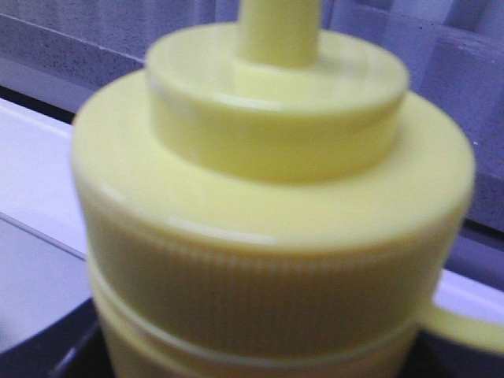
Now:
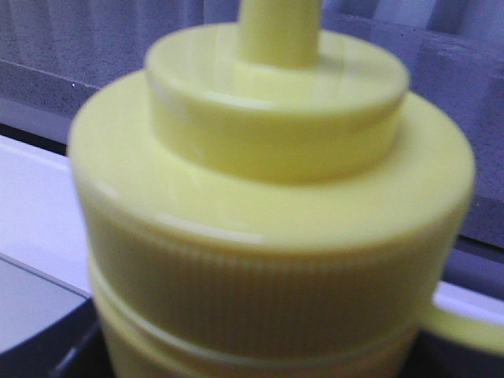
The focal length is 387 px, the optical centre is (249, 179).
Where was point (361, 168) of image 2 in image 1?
moved
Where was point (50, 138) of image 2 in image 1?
[58, 106]
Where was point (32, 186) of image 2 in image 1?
[37, 152]
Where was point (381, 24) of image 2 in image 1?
[399, 16]
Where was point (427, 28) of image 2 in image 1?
[444, 24]
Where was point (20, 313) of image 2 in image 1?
[23, 276]
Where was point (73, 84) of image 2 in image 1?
[86, 46]
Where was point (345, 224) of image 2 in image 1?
moved
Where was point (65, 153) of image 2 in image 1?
[72, 122]
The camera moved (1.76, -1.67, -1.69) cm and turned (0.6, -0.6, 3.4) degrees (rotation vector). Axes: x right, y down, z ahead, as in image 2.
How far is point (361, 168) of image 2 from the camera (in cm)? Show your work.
In image 1: it moved, so can't triangulate
Depth ≈ 7.4 cm
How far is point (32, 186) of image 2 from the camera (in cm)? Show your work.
In image 1: (37, 152)
Lens distortion: small
With the camera's turn undone = (37, 152) rotated by (-0.6, 0.6, -3.4) degrees = (41, 169)
Shift in y = 169 − 186 = -17 px
Pixels from centre = 169 − 179 = -10 px
Depth = (focal length × move down − pixels from centre × move ahead) ÷ shift = (387 × (-1.67) − (-10) × (-1.69)) ÷ (-17) = (-646.29 − 16.9) ÷ (-17) = -663.19 ÷ (-17) = 39.0 cm
